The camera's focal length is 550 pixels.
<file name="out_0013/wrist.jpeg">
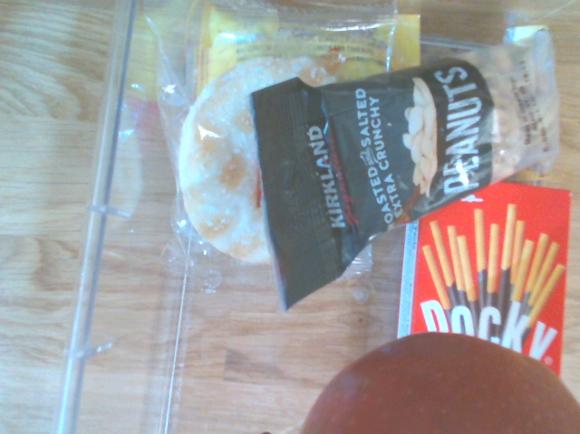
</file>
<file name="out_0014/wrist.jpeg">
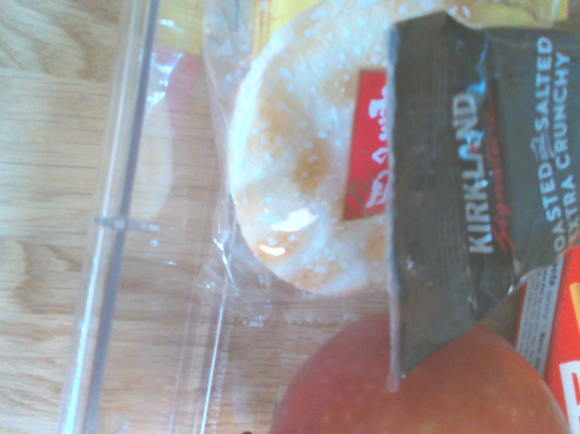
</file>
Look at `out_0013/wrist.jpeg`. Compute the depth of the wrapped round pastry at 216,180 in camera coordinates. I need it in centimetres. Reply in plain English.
I'd estimate 19.8 centimetres.
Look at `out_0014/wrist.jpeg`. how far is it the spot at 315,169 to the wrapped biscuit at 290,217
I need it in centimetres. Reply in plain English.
Just about 1.3 centimetres.
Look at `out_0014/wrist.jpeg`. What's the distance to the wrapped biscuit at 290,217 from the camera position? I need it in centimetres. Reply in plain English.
12.9 centimetres or so.
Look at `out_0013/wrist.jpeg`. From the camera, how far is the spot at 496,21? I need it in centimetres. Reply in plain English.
26.0 centimetres from the camera.
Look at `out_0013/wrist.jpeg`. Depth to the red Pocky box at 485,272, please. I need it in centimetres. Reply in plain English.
About 22.4 centimetres from the camera.
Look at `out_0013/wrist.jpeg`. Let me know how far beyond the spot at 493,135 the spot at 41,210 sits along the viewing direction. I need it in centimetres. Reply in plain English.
The spot at 41,210 sits 4.6 centimetres further back.
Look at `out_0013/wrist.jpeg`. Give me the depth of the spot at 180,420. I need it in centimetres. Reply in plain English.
25.2 centimetres.
